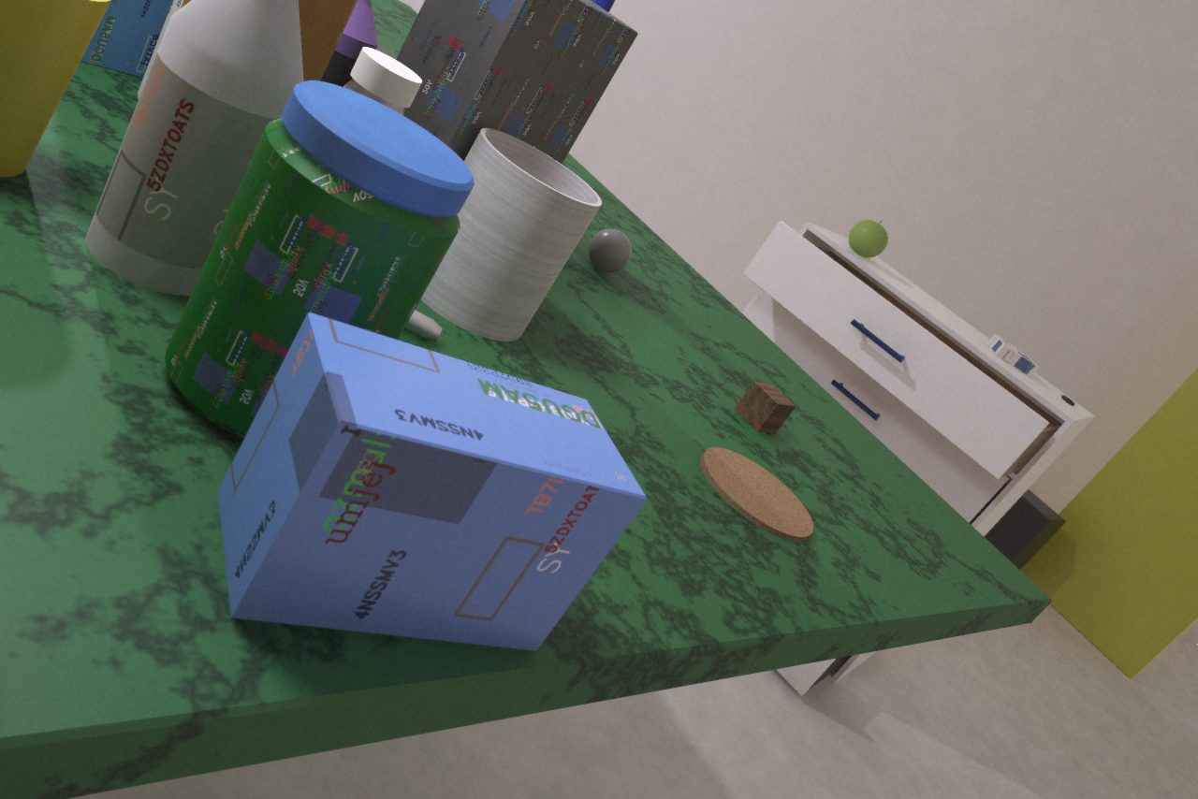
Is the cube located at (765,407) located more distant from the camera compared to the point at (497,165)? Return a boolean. true
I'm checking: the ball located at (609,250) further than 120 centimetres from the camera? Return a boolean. false
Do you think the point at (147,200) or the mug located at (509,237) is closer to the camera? the point at (147,200)
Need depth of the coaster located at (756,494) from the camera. 61.5 centimetres
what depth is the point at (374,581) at 30.8 centimetres
